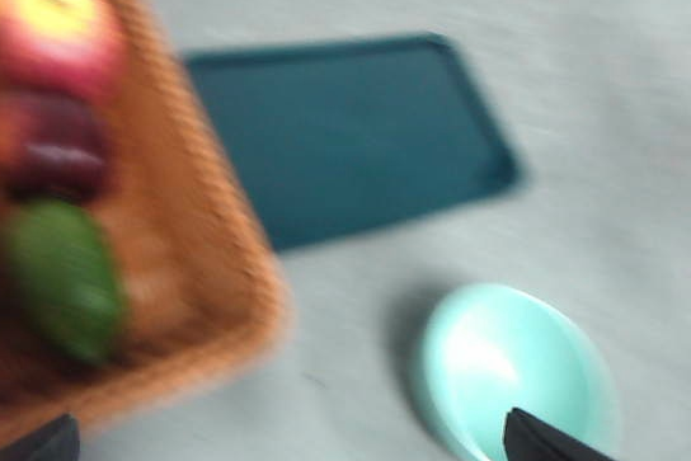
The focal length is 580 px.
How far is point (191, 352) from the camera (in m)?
0.30
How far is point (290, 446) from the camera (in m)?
0.35
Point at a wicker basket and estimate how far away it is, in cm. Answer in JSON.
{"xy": [202, 255], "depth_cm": 34.0}
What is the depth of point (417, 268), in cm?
42.5
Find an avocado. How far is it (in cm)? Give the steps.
Position in the image: (62, 277)
Edge pixels: (32, 200), (104, 363)
Size in pixels = sqrt((104 - 32)^2 + (363 - 200)^2) = 178 px
Physical size ≈ 9.1 cm
Depth = focal length * physical size / size in pixels = 580 * 9.1 / 178 = 29.7 cm
